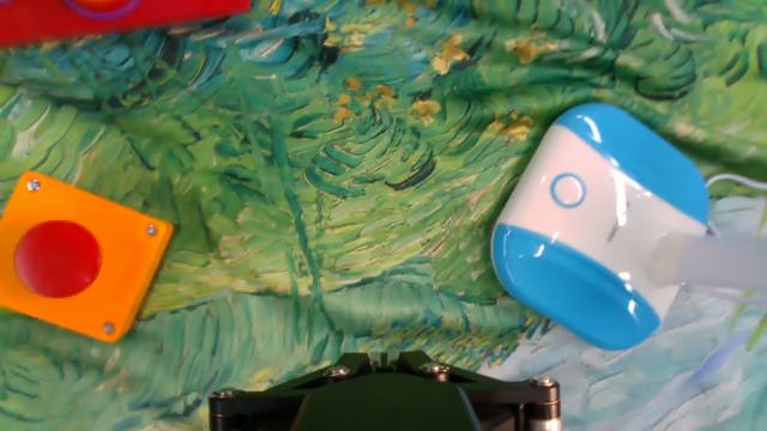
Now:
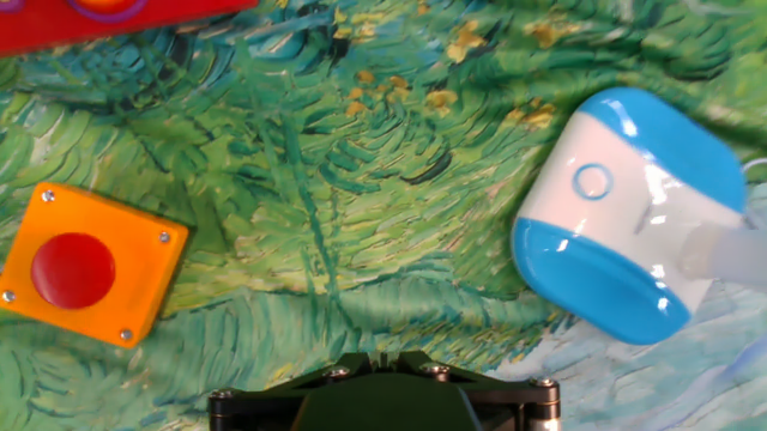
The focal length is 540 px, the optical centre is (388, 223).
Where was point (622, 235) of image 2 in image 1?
[596, 242]
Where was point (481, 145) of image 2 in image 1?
[463, 154]
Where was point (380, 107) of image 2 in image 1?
[367, 113]
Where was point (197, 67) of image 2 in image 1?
[187, 68]
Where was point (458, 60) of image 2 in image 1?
[442, 72]
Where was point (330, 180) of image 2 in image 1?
[315, 183]
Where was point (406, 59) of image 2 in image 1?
[393, 69]
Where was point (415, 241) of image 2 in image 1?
[398, 245]
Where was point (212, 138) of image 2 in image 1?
[199, 138]
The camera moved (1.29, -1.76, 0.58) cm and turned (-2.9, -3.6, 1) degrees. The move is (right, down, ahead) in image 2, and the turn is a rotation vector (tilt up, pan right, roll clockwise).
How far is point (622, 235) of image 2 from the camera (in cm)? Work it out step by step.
In image 1: (596, 242)
Lens distortion: small
With the camera's turn undone = (596, 242) rotated by (2.9, 3.6, -1) degrees = (636, 211)
Parallax in y = 211 - 235 = -24 px
Pixels from centre = 211 - 223 = -12 px
Depth = (focal length * move down - pixels from centre * move ahead) / parallax = (540 * (-1.76) - (-12) * 0.58) / (-24) = (-950.4 - (-6.96)) / (-24) = -943.44 / (-24) = 39.3 cm
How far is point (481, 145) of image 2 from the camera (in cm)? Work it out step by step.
In image 1: (463, 154)
Lens distortion: small
With the camera's turn undone = (463, 154) rotated by (2.9, 3.6, -1) degrees = (497, 123)
Parallax in y = 123 - 145 = -22 px
Pixels from centre = 123 - 223 = -100 px
Depth = (focal length * move down - pixels from centre * move ahead) / parallax = (540 * (-1.76) - (-100) * 0.58) / (-22) = (-950.4 - (-58)) / (-22) = -892.4 / (-22) = 40.6 cm
